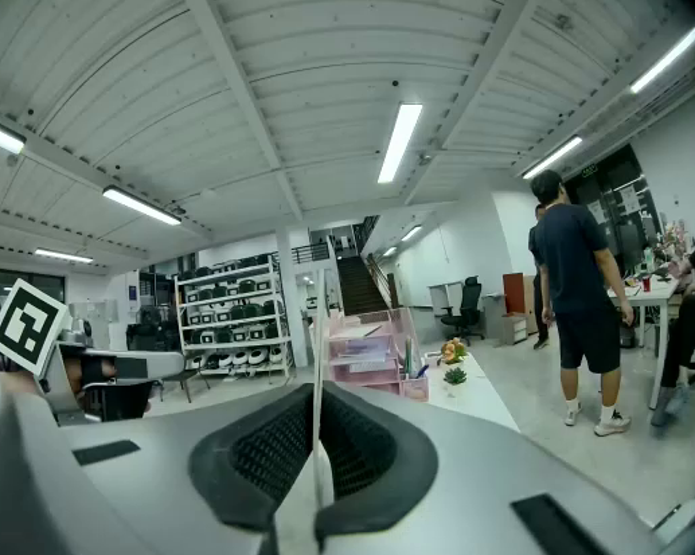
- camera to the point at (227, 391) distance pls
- roughly 2443 mm
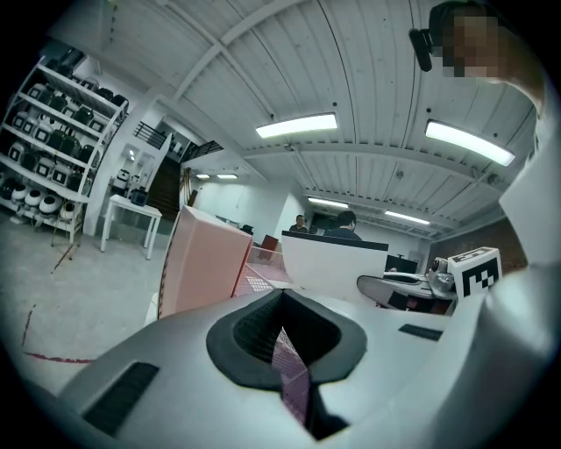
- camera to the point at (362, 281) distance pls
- roughly 164 mm
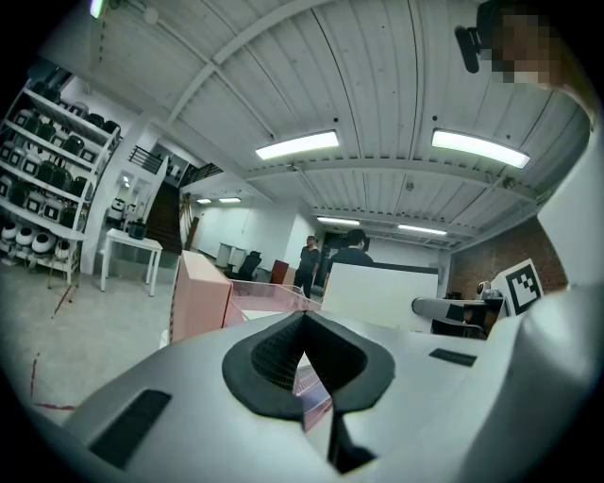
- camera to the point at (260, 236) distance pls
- roughly 4029 mm
